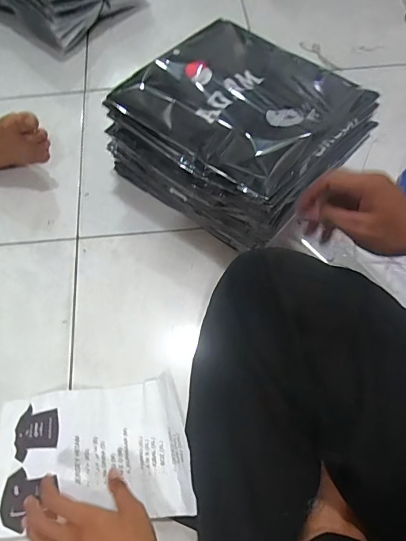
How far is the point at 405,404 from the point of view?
0.375 meters

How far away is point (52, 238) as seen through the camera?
684 millimetres

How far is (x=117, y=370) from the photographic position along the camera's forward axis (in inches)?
22.32

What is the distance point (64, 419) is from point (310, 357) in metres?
0.344

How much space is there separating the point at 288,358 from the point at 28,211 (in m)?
0.565

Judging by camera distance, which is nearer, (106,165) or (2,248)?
(2,248)

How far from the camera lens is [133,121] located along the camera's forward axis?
59.0 cm

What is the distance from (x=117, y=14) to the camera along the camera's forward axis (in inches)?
38.56

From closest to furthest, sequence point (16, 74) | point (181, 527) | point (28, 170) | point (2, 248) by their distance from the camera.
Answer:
point (181, 527)
point (2, 248)
point (28, 170)
point (16, 74)

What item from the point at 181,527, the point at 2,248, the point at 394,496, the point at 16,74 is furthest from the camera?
the point at 16,74

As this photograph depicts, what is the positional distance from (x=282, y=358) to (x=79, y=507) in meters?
0.268

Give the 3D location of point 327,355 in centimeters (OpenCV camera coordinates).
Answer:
(12.3, 8.6, 38.7)

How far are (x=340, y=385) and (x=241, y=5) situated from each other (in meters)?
1.035

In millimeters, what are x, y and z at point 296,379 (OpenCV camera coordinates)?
(93, 111, 387)

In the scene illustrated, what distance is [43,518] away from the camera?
379 mm

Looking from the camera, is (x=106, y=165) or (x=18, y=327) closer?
(x=18, y=327)

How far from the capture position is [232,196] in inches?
21.71

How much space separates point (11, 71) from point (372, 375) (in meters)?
1.015

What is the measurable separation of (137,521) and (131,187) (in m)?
0.560

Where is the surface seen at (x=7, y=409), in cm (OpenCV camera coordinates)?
(-28.9, 20.6, 52.9)

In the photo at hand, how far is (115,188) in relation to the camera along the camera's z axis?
2.423ft

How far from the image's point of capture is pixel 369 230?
408mm

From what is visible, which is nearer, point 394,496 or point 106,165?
point 394,496
